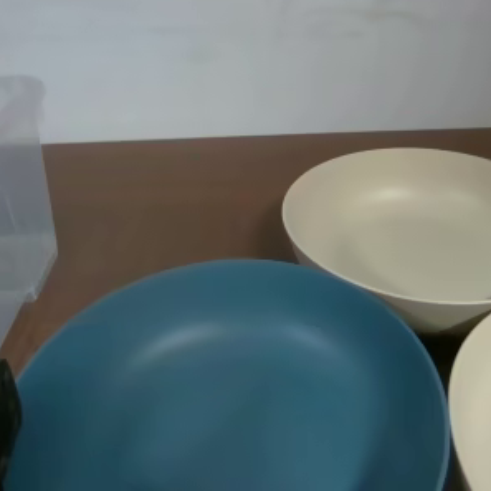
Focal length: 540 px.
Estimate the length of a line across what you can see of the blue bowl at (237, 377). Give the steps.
Actual size ≈ 19.9 cm
Edge pixels: (22, 375), (437, 375)
Apparent size = 437 − 22 = 415 px
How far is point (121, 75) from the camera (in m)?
0.592
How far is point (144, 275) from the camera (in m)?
0.399
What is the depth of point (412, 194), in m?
0.468
